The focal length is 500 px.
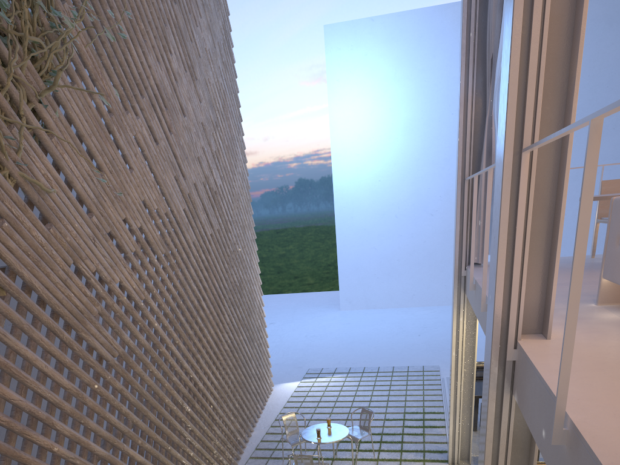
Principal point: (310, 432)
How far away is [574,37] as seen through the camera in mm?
1178

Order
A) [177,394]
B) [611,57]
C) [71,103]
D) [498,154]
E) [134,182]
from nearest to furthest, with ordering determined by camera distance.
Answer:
[498,154] → [71,103] → [134,182] → [177,394] → [611,57]

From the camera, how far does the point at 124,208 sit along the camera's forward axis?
2.23 meters

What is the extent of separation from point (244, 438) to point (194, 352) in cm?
132

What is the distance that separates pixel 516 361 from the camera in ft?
4.77

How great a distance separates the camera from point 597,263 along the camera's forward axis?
107 inches

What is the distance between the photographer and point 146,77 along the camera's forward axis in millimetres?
2574

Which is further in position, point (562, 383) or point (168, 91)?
point (168, 91)

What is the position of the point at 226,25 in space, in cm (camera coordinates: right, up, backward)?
(-70, 344, -421)

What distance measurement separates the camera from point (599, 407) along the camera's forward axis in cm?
95

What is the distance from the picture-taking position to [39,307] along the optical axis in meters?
1.62

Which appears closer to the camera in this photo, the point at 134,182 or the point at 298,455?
the point at 134,182

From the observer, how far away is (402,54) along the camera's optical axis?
7.74 m

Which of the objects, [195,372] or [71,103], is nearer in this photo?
[71,103]

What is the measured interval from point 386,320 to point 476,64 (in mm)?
5766

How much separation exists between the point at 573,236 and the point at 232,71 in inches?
253

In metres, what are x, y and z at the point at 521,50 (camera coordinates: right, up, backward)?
(0.50, 0.91, -1.18)

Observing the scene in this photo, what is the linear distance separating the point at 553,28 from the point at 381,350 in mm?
5556

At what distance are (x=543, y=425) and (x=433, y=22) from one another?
29.5ft

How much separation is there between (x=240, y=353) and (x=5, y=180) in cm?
273

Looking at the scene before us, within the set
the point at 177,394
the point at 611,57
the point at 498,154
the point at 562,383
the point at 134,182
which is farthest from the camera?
the point at 611,57

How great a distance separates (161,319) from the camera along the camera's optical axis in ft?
8.56

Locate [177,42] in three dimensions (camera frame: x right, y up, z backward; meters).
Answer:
(-0.80, 2.35, -2.99)
